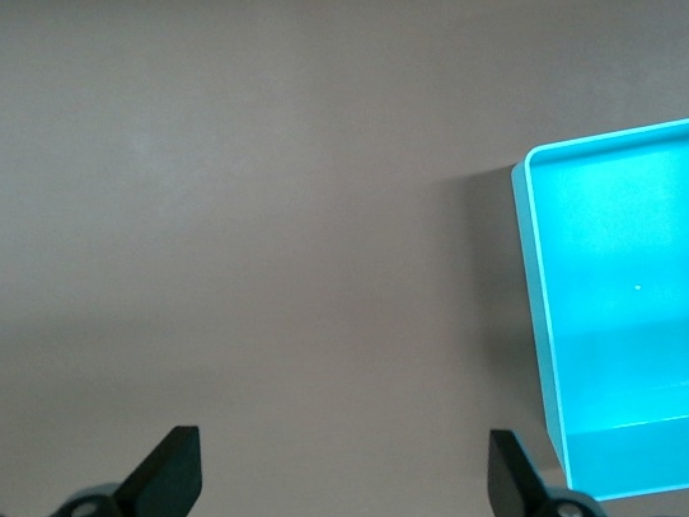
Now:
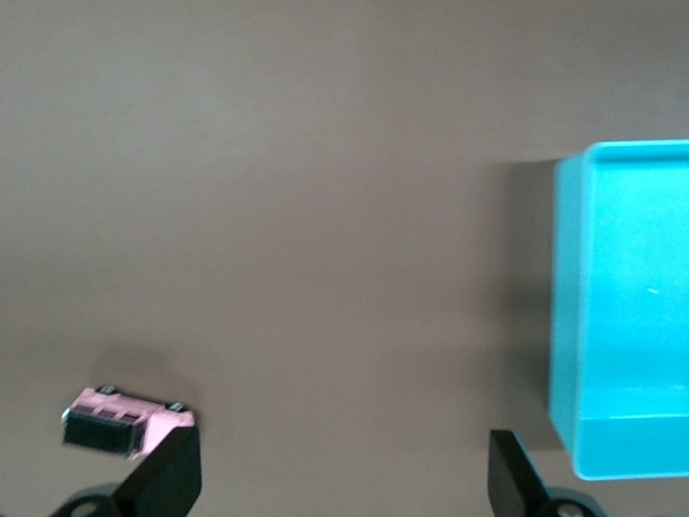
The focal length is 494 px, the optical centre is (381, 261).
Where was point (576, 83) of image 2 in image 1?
[518, 84]
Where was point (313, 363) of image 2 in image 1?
[297, 406]
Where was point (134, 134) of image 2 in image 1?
[90, 206]
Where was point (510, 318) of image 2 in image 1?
[489, 335]
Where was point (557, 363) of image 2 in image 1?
[544, 377]
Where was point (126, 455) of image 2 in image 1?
hidden
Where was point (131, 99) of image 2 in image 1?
[83, 173]
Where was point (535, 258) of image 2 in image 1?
[506, 270]
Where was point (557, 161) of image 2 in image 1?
[513, 167]
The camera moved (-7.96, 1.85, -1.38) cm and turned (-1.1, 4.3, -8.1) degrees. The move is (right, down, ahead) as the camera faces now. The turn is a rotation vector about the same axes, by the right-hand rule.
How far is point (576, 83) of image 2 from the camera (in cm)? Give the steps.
Same point in image 1: (518, 84)
Lens distortion: small
Corrected for the turn = (518, 84) rotated by (1.1, -4.3, 8.1) degrees = (503, 95)
Parallax in x = 503 − 576 = -73 px
Pixels from centre = 503 − 381 = 122 px
Depth = (focal length × move right − pixels from centre × move ahead) / parallax = (494 × (-7.96) − 122 × (-1.38)) / (-73) = (-3932.24 − (-168.36)) / (-73) = -3763.88 / (-73) = 51.6 cm
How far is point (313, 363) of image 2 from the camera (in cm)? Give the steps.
Same point in image 1: (297, 406)
Lens distortion: small
Corrected for the turn = (297, 406) rotated by (1.1, -4.3, 8.1) degrees = (240, 382)
Parallax in x = 240 − 313 = -73 px
Pixels from centre = 240 − 381 = -141 px
Depth = (focal length × move right − pixels from centre × move ahead) / parallax = (494 × (-7.96) − (-141) × (-1.38)) / (-73) = (-3932.24 − 194.58) / (-73) = -4126.82 / (-73) = 56.5 cm
